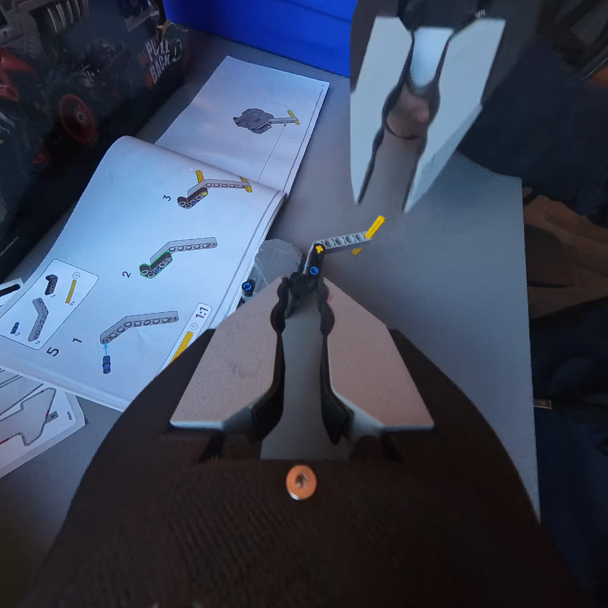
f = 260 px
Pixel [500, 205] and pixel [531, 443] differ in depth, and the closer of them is pixel [531, 443].
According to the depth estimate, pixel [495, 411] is 18 centimeters from the camera.
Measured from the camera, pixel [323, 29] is 29 centimeters away.
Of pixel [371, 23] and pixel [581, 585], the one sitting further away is pixel [581, 585].
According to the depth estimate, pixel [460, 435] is 6 centimeters from the camera.
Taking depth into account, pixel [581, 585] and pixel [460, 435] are 25 centimeters apart.
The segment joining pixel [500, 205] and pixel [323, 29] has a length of 28 centimeters.
